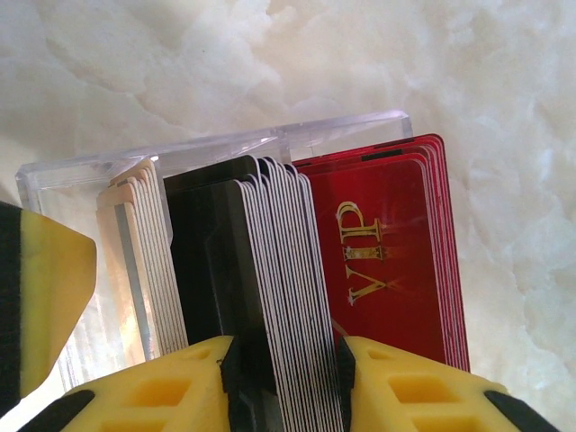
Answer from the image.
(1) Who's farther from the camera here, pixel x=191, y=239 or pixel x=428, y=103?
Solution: Pixel x=428, y=103.
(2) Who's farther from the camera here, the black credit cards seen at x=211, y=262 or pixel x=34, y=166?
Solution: Pixel x=34, y=166.
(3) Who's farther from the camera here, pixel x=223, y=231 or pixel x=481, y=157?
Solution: Pixel x=481, y=157.
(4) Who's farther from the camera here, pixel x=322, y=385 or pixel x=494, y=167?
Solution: Pixel x=494, y=167.
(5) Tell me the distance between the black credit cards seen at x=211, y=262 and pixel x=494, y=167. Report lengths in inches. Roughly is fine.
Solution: Approx. 6 inches.
